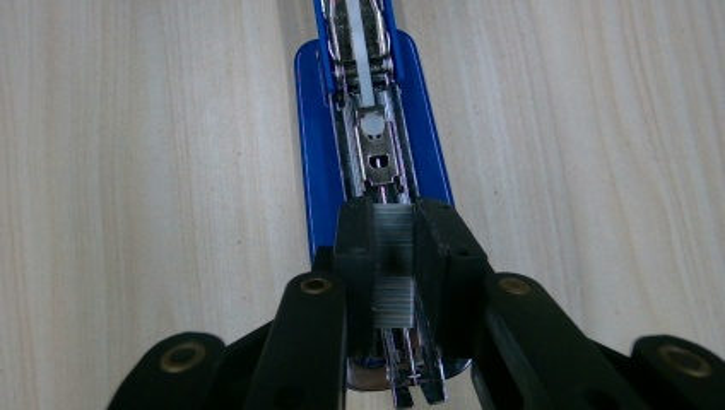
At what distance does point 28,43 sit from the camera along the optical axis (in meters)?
0.152

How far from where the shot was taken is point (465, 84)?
154mm

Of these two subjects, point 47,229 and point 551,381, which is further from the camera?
point 47,229

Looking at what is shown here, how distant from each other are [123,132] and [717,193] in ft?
0.800

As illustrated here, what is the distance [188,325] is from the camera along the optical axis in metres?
0.143

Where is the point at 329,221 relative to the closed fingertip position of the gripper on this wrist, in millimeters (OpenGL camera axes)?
(-21, 1, -21)

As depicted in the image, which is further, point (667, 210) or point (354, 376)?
point (667, 210)

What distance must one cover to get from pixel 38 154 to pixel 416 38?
0.526 feet

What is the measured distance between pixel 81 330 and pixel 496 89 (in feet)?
0.626

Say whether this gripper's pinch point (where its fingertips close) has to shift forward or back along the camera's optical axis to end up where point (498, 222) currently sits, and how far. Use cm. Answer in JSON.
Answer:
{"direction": "forward", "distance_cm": 3.7}

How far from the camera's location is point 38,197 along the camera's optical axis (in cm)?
14.6

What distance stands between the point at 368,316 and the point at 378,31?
95 millimetres

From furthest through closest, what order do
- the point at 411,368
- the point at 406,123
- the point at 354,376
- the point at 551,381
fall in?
1. the point at 406,123
2. the point at 354,376
3. the point at 411,368
4. the point at 551,381

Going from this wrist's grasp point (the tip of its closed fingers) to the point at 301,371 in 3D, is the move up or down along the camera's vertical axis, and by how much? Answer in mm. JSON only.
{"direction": "down", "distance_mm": 16}

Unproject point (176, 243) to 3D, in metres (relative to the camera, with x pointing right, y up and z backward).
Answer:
(-0.073, -0.015, -0.146)

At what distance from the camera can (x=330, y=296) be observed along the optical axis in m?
0.067

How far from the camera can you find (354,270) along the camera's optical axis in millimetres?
73

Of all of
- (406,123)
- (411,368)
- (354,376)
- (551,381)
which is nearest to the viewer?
(551,381)

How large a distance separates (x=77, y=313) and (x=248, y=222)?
0.243 ft

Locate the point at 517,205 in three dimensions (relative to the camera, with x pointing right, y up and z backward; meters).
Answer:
(0.063, -0.001, -0.150)

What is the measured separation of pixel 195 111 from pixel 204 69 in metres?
0.018

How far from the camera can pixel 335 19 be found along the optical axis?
0.123m

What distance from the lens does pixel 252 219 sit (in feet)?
0.482

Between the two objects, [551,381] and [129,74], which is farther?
[129,74]

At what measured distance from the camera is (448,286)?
7.3 cm

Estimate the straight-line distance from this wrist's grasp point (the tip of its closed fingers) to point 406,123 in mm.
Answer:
48

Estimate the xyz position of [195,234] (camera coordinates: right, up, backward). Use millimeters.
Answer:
(-65, -12, -146)
